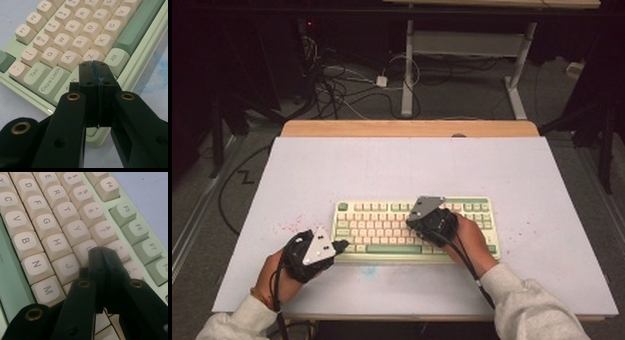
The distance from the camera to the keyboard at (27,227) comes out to 11.1 cm.
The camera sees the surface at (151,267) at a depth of 11.4 cm.
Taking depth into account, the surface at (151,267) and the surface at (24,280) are 9.1 cm apart.
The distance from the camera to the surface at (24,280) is 10.0 cm.
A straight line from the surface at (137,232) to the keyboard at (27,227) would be 8.4 cm long.
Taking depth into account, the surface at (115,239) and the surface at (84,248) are 2.5 cm apart.
